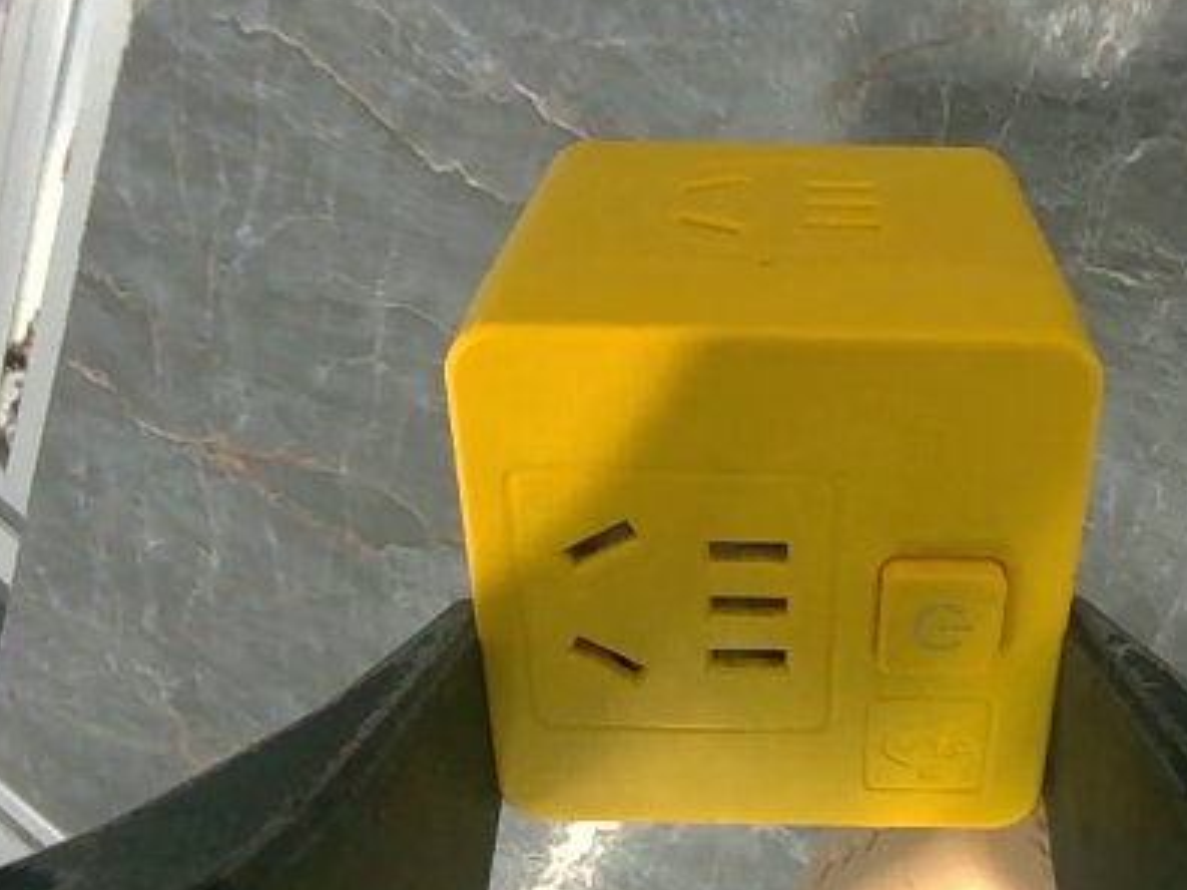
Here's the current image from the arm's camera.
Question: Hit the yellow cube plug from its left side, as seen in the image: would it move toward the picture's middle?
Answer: no

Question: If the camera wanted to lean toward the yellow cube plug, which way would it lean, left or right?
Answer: right

